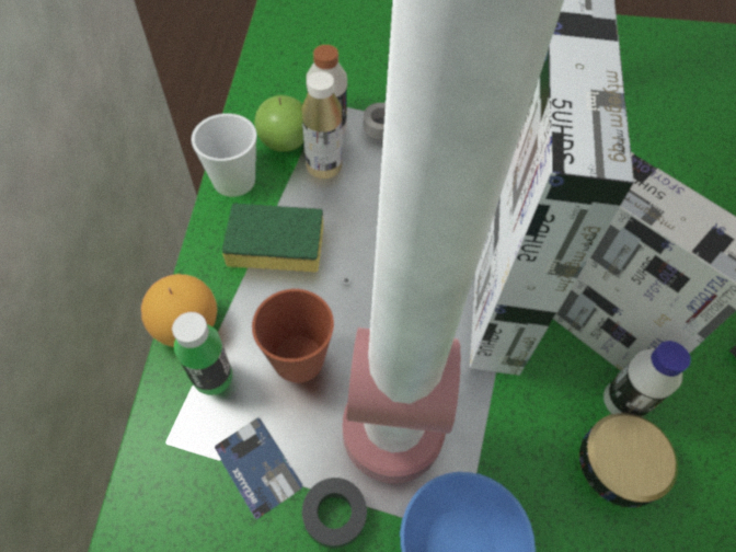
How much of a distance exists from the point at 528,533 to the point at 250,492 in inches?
10.28

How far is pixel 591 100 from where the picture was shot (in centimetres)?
44.5

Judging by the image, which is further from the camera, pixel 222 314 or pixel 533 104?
pixel 222 314

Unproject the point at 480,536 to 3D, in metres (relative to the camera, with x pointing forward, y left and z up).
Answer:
(0.584, -0.105, -0.243)

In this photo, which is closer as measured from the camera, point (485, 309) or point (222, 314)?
point (485, 309)

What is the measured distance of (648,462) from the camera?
1.951 ft

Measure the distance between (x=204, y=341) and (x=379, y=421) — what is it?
18.7cm

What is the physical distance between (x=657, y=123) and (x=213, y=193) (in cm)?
62.4

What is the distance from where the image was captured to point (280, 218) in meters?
0.737

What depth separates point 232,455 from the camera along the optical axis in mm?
620

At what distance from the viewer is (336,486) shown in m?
0.589

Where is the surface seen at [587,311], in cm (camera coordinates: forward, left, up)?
(66.0, -23.1, -3.7)

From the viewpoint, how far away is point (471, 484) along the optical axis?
0.587 meters

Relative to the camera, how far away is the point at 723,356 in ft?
2.280

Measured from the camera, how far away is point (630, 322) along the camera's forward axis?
622mm

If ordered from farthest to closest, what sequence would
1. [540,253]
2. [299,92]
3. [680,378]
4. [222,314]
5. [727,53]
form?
[727,53]
[299,92]
[222,314]
[680,378]
[540,253]

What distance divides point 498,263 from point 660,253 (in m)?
0.136
